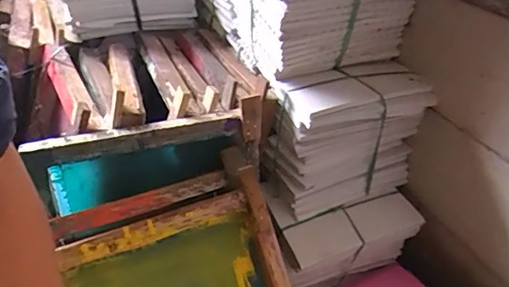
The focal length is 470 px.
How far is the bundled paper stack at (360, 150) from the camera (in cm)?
90.1
